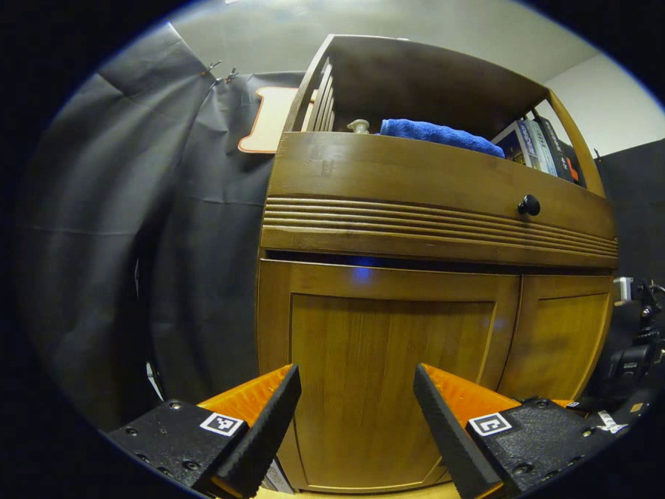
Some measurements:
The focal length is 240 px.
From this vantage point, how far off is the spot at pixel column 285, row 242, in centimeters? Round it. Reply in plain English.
The depth of the spot at pixel column 285, row 242 is 20 centimeters.
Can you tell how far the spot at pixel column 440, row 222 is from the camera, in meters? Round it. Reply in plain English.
The camera is separated from the spot at pixel column 440, row 222 by 0.20 meters.
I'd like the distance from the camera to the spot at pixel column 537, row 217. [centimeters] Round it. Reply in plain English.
Relative to the camera, the spot at pixel column 537, row 217 sits at a depth of 19 centimeters.
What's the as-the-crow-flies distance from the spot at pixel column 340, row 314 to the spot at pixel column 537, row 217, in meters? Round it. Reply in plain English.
The spot at pixel column 340, row 314 and the spot at pixel column 537, row 217 are 0.25 meters apart.
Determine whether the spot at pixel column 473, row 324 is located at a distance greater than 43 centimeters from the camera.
Nope
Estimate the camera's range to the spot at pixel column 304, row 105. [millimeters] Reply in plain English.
The range from the camera to the spot at pixel column 304, row 105 is 280 millimeters.
